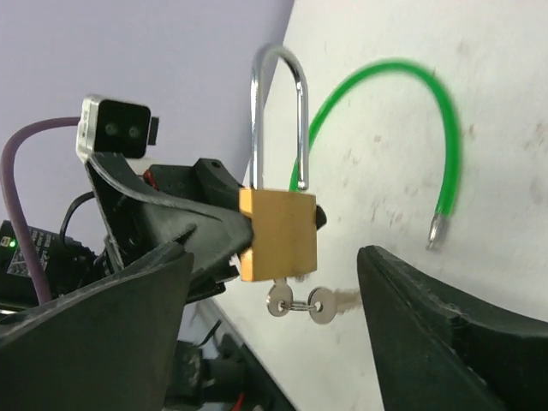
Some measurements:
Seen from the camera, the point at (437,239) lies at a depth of 0.335 meters.
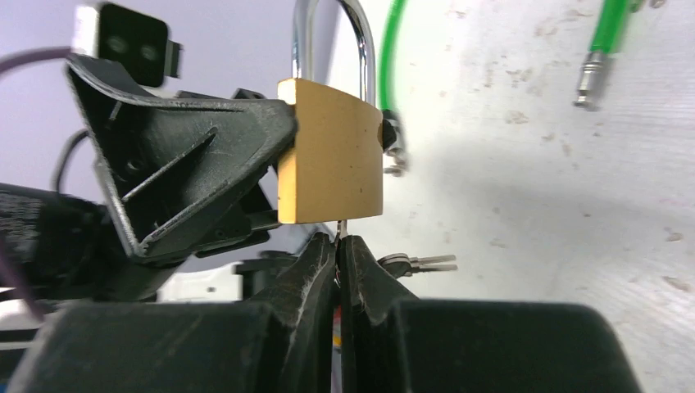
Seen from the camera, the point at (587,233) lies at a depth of 0.219 meters.
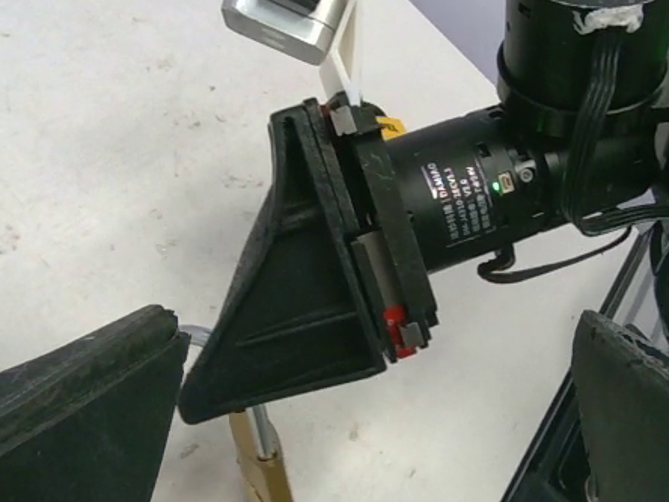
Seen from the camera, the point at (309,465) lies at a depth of 0.358 meters.
